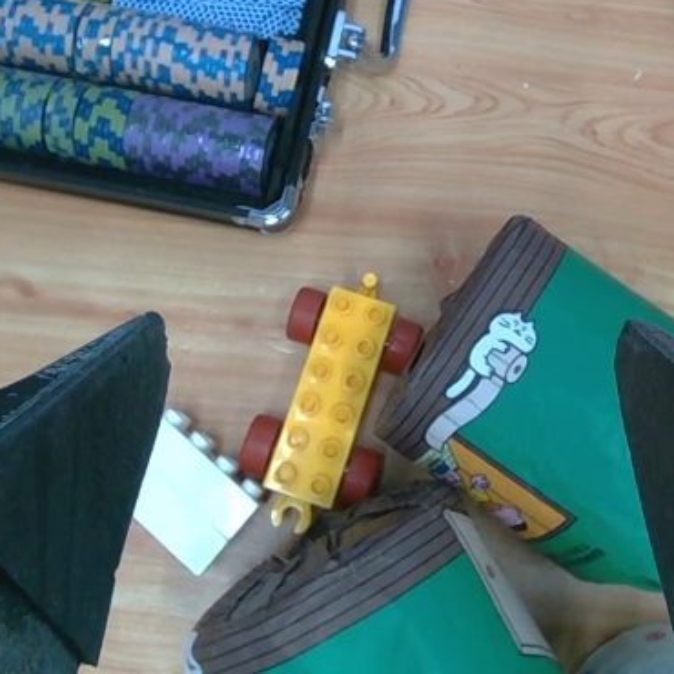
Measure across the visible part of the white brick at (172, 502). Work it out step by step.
True size ≈ 4.3 cm
Endpoints: (146, 531), (216, 457)
Size in pixels = √((216 − 146)² + (531 − 457)²) = 102 px
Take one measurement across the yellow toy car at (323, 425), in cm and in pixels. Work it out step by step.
True size ≈ 11.3 cm
Endpoints: (294, 513), (373, 276)
Size in pixels = √((373 − 294)² + (513 − 276)²) = 250 px
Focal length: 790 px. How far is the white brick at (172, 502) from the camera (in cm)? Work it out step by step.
Depth = focal length × true size ÷ size in pixels = 790 × 4.3 ÷ 102 = 33.3 cm
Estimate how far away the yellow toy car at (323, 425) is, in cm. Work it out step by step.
Depth = focal length × true size ÷ size in pixels = 790 × 11.3 ÷ 250 = 35.7 cm
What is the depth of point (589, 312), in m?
0.31
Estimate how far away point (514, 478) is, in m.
0.29
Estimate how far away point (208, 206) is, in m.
0.37
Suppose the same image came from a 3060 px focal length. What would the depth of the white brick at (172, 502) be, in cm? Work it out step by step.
Depth = focal length × true size ÷ size in pixels = 3060 × 4.3 ÷ 102 = 129.0 cm
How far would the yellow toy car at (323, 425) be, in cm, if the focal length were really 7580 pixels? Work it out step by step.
Depth = focal length × true size ÷ size in pixels = 7580 × 11.3 ÷ 250 = 342.6 cm
